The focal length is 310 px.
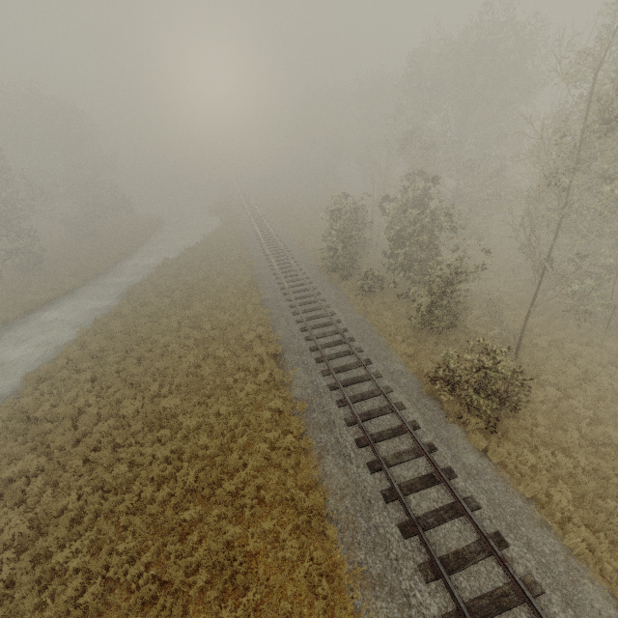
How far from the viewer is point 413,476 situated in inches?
391

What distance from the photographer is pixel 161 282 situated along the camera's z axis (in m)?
26.8

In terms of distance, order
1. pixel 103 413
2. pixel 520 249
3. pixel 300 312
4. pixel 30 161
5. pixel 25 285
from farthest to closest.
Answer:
1. pixel 30 161
2. pixel 25 285
3. pixel 520 249
4. pixel 300 312
5. pixel 103 413

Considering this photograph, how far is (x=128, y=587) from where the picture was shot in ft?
28.2

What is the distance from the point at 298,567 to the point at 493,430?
789 cm

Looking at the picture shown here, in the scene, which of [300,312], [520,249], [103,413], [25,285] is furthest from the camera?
[25,285]

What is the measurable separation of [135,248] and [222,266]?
16.8m

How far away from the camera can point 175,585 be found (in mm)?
8219

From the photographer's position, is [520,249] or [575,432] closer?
[575,432]

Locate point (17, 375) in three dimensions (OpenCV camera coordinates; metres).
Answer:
(-16.78, 3.81, 17.81)

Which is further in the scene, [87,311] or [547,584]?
[87,311]

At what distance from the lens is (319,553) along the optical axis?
863 cm

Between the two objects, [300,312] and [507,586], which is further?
[300,312]

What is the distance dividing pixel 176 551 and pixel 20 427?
33.1 ft

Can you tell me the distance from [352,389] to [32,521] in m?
12.2

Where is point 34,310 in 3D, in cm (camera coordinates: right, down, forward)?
(-2221, 12, 2498)

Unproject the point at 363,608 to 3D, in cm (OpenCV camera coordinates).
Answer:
(133, 729, 752)

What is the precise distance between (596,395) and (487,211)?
1774cm

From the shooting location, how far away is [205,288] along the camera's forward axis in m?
25.3

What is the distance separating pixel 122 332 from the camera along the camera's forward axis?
1978 cm

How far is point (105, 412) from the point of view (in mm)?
13906

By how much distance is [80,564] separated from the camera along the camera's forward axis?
885cm
